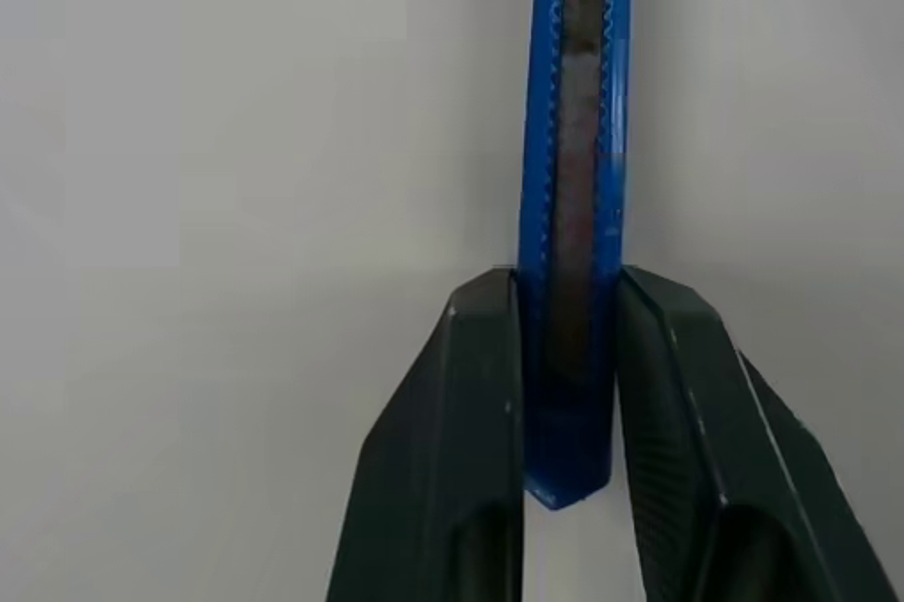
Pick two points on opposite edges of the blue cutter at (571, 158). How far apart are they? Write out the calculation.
Real size ≈ 1.3 cm
Opposite edges: (524, 156), (624, 162)
Apparent size = √((624 − 524)² + (162 − 156)²) = 100 px
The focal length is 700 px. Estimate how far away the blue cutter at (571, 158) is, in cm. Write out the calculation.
Distance from the camera = focal length × real size / apparent size = 700 × 1.3 / 100 = 9.1 cm
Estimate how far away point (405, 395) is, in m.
0.069
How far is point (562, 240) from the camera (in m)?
0.094
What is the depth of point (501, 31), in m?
0.116
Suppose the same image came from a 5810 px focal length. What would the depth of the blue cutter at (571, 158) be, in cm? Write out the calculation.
Distance from the camera = focal length × real size / apparent size = 5810 × 1.3 / 100 = 75.5 cm
